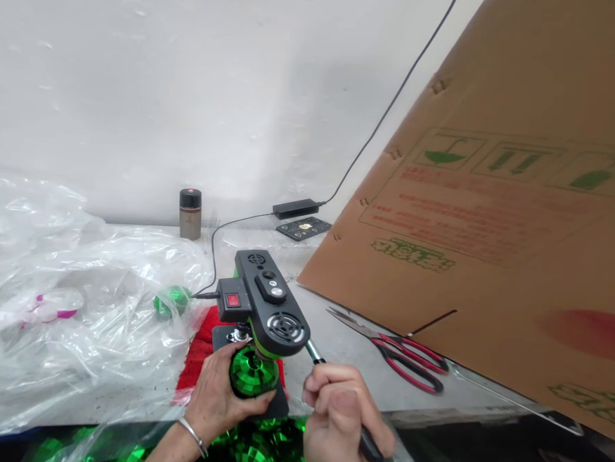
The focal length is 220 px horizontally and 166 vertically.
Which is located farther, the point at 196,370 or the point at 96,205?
the point at 96,205

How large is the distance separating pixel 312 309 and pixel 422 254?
0.26 m

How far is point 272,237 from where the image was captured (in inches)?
20.70

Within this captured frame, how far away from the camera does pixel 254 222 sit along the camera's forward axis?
1.882ft

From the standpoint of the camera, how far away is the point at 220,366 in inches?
10.79

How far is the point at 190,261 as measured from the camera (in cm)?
37.7

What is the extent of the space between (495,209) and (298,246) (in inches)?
11.91

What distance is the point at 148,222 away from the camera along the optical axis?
0.65 m

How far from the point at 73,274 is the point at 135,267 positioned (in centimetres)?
27.1

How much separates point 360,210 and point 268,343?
31.4 centimetres

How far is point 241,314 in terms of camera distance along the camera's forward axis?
0.22 metres

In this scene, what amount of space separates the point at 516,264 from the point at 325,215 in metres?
0.37

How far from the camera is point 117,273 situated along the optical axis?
39.0 cm

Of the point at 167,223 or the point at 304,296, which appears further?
the point at 167,223

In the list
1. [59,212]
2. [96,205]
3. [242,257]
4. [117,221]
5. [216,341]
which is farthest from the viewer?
[117,221]

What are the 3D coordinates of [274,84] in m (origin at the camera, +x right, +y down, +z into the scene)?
(-0.077, -0.467, 0.528)

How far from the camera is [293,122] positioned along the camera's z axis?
2.029 feet

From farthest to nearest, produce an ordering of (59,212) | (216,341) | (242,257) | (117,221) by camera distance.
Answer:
(117,221) > (59,212) > (216,341) > (242,257)

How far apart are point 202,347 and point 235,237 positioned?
0.945 feet

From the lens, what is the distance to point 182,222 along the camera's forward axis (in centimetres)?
55.3

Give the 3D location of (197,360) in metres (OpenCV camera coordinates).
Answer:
(-0.174, 0.286, 0.318)

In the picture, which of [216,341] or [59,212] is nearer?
[216,341]

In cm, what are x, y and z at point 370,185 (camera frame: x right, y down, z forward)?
(9.2, -9.5, 40.4)
